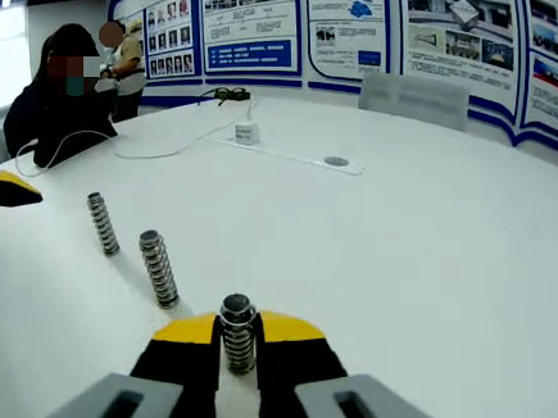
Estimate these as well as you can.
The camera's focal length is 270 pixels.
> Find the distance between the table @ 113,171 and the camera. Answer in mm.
I'd say 369 mm.
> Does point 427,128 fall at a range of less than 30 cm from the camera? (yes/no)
no
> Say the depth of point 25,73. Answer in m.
Close to 2.320 m.
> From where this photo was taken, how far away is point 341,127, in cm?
I'd say 62.3 cm.
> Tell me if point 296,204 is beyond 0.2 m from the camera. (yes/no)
yes
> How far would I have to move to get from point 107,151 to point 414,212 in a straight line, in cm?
~54.1 cm
